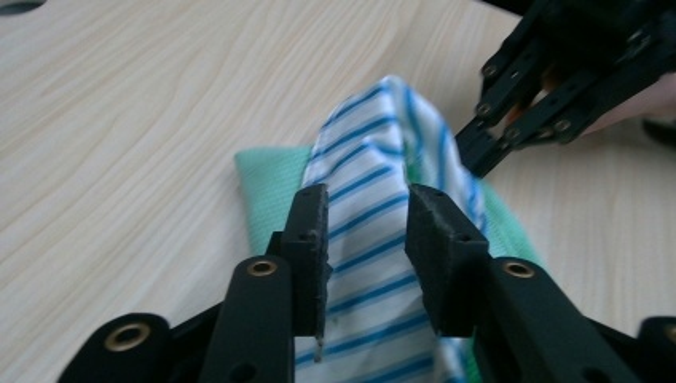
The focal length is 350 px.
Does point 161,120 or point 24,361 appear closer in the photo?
point 24,361

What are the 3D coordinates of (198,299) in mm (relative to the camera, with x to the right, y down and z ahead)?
(-64, 50, 160)

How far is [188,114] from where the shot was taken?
21.7 cm

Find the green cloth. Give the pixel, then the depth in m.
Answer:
[271, 192], 0.179 m

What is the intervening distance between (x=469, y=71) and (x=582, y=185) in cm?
12.3

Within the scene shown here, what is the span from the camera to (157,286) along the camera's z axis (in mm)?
160

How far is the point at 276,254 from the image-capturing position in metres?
0.083

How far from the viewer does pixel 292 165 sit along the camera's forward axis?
185 mm

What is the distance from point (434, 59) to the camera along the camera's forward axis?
28.6cm

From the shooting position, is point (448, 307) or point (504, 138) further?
point (504, 138)

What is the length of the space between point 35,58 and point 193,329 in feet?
0.843

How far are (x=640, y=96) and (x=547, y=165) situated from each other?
0.220ft

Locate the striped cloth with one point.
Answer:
[375, 150]

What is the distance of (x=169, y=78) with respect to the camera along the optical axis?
0.230 metres

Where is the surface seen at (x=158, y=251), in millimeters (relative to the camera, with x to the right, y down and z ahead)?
(-87, 30, 169)

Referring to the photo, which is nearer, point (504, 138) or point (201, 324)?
point (201, 324)

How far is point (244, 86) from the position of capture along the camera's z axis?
237mm

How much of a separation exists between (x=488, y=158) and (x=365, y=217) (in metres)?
0.110

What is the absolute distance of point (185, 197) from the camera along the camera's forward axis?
0.186 meters
